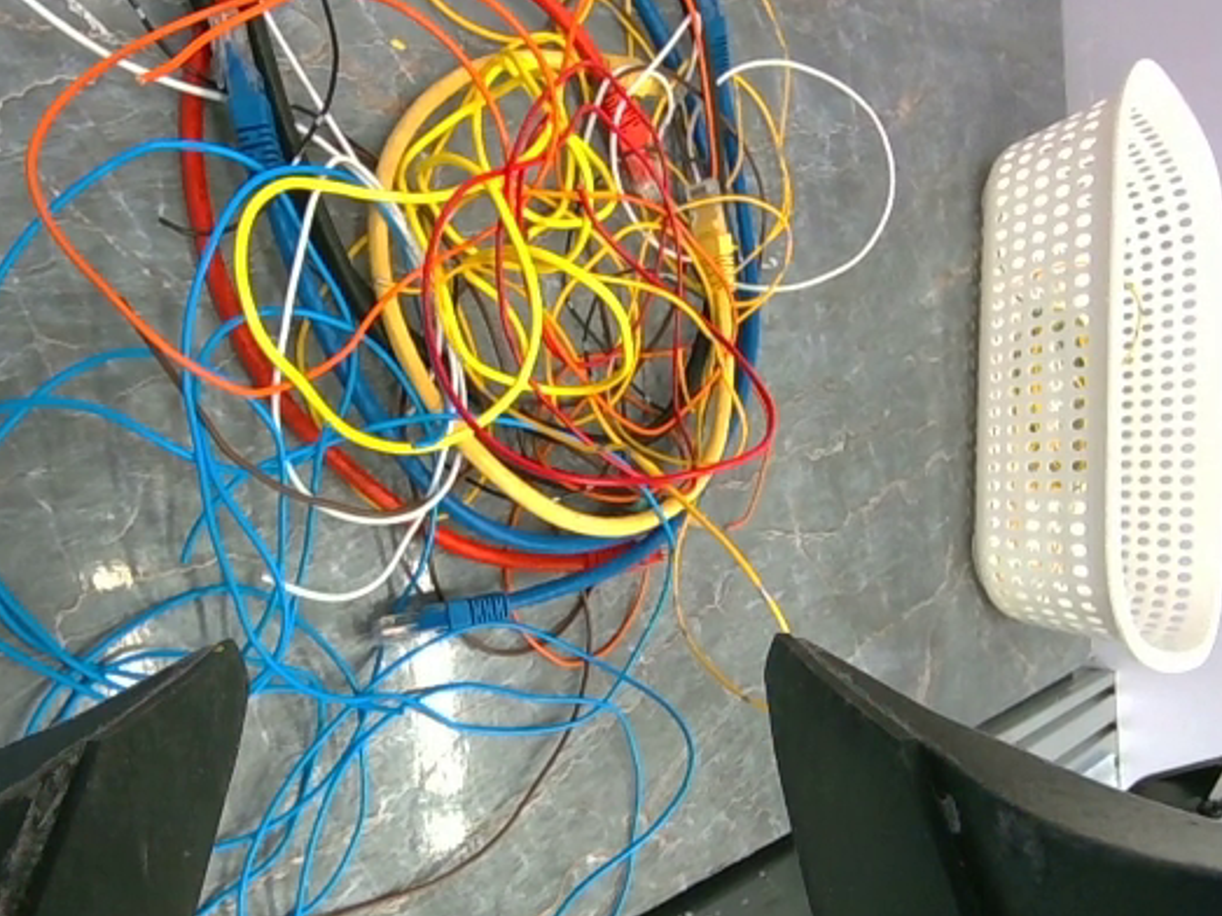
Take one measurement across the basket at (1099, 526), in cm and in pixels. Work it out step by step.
Actual span ≈ 29.9 cm
Edges: (1097, 637), (1109, 102)
Span in the image = √((1109 - 1097)² + (637 - 102)²) = 535 px
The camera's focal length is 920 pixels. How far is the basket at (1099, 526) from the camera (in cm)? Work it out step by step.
Distance from the camera = focal length × actual span / span in the image = 920 × 29.9 / 535 = 51.4 cm
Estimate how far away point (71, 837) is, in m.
0.091
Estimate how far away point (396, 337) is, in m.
0.261
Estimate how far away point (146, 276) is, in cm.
23.6
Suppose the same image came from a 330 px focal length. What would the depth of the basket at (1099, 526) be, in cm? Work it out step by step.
Distance from the camera = focal length × actual span / span in the image = 330 × 29.9 / 535 = 18.4 cm
